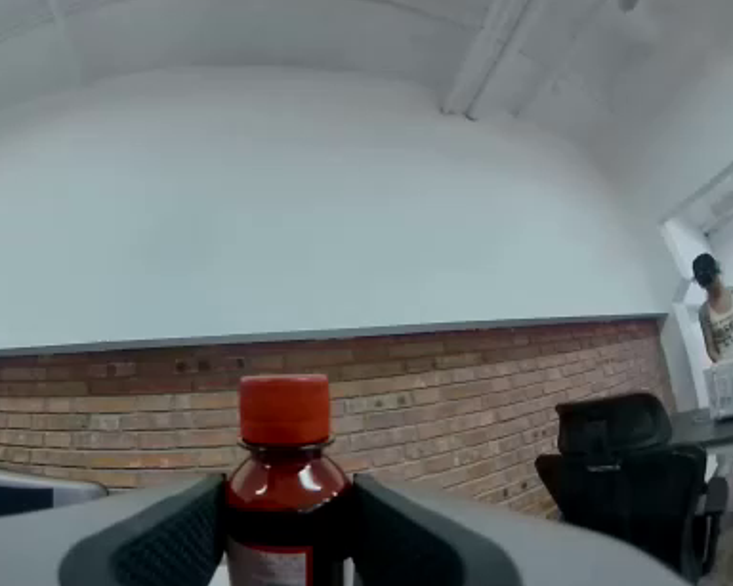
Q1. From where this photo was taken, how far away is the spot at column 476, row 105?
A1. about 180.8 centimeters

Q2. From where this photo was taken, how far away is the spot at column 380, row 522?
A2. about 7.8 centimeters

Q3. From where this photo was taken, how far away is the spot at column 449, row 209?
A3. about 129.9 centimeters

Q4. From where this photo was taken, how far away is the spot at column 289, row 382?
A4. about 9.1 centimeters

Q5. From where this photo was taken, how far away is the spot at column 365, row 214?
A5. about 110.7 centimeters

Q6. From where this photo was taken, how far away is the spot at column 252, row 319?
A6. about 77.7 centimeters

